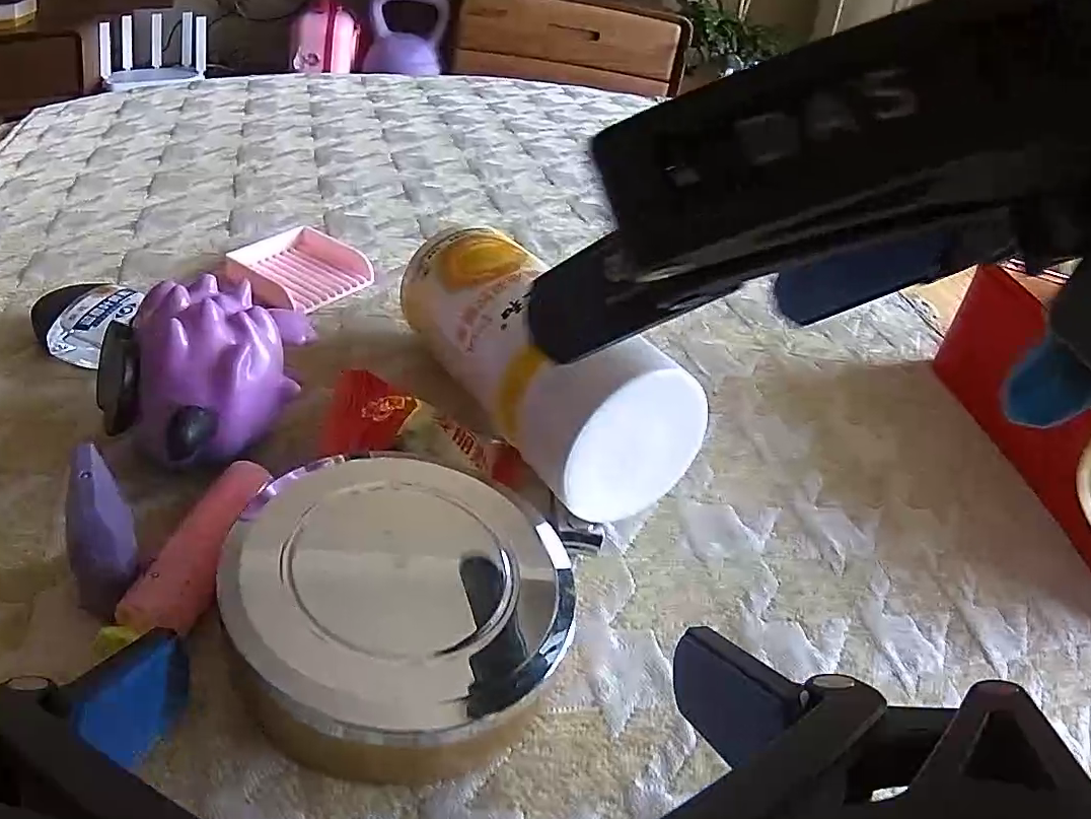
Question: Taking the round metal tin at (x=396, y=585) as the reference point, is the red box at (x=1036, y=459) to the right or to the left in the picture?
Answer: right

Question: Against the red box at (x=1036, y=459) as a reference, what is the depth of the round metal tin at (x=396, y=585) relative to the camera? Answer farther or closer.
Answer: closer

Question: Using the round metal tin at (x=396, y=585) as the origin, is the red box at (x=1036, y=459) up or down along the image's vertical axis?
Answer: up

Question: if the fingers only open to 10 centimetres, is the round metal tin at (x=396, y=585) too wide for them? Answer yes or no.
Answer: no

